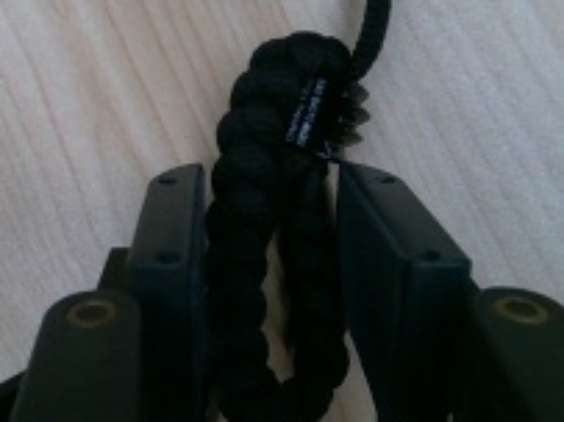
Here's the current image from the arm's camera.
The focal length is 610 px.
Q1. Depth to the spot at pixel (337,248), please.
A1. 95 mm

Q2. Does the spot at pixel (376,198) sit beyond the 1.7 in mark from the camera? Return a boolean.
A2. true

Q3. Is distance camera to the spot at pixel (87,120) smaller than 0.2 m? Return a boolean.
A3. true

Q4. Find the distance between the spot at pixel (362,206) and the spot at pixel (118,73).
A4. 59 mm

